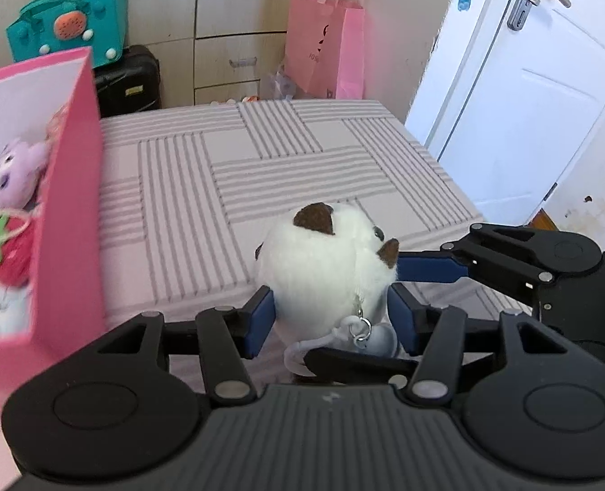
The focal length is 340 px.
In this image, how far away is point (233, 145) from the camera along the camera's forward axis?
0.348m

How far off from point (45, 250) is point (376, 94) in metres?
0.757

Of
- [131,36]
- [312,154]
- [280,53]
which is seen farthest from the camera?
[280,53]

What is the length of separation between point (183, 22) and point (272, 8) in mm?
304

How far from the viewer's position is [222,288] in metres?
0.243

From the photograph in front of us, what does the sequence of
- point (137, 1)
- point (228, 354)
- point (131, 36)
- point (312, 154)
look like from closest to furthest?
point (228, 354) → point (312, 154) → point (137, 1) → point (131, 36)

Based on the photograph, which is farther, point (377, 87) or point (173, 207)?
point (377, 87)

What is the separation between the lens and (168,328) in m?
0.095

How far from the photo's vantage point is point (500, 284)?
15.6 cm

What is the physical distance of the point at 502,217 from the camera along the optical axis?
3.920 ft

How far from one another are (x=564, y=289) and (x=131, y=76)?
3.018ft

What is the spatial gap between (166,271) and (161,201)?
2.87 inches

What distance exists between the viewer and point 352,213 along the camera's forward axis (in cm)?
16.6

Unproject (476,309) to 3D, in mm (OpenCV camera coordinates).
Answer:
(152, 60, 266)

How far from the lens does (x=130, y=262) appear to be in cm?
24.0

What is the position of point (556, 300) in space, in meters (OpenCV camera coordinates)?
(0.113, 0.028, 0.119)

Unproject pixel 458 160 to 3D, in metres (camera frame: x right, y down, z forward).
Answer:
(0.416, -0.223, 0.810)

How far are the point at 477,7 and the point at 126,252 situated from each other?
687 mm

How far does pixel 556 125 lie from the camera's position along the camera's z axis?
0.816m

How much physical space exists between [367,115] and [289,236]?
34.8 cm

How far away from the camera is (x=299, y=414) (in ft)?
0.176

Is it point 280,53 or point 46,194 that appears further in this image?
point 280,53
